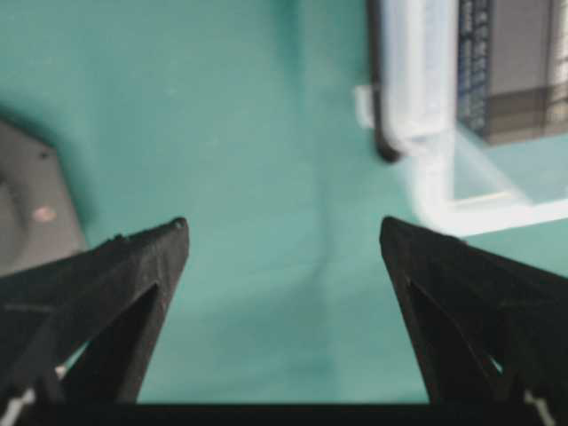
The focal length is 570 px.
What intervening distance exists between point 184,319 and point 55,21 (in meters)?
0.27

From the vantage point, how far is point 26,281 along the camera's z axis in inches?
4.18

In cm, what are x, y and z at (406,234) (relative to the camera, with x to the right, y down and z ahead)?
(3.1, 0.9, 13.9)

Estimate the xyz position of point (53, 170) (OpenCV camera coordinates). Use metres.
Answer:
(-0.163, -0.018, 0.400)

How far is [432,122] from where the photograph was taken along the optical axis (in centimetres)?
26.0

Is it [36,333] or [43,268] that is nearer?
[36,333]

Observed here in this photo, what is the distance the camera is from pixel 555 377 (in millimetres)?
86

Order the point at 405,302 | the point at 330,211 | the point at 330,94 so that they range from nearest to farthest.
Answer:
the point at 405,302
the point at 330,94
the point at 330,211

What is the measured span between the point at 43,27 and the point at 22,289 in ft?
1.02

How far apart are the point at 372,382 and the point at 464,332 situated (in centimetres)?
48.9

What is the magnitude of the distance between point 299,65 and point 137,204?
16.2cm

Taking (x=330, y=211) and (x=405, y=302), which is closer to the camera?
(x=405, y=302)

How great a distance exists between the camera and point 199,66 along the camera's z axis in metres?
0.39

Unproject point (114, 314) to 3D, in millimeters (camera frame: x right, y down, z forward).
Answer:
(-35, 25, 117)

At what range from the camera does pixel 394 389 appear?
1.860ft

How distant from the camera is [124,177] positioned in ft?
1.38

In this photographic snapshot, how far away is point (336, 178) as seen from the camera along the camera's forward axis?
1.472ft

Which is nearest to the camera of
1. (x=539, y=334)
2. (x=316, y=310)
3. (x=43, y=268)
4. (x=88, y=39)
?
(x=539, y=334)

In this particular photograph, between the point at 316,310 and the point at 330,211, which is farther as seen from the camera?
the point at 316,310

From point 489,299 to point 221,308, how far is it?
1.389 feet

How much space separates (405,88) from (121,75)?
21.3 cm

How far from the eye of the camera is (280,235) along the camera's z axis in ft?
1.54

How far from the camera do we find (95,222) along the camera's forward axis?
1.423 feet
